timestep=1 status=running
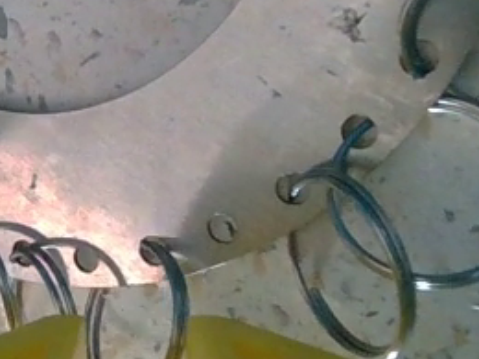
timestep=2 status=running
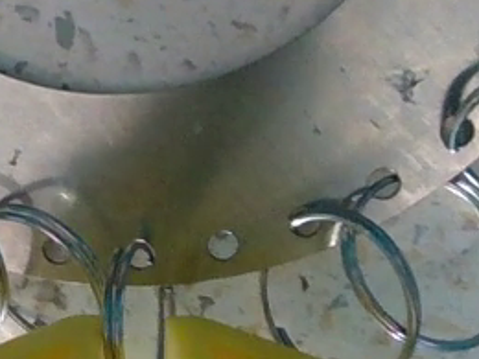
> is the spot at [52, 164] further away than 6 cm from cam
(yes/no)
yes
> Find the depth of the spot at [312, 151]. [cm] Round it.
10 cm.
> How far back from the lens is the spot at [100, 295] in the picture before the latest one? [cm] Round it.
About 11 cm from the camera.
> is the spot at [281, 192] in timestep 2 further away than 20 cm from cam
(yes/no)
no
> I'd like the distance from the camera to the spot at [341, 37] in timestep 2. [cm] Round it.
The spot at [341, 37] in timestep 2 sits about 10 cm away.
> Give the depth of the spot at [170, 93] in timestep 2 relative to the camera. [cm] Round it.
Estimated at 10 cm.
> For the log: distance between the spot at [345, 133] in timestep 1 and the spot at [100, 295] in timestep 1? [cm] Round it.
Around 5 cm, point to point.
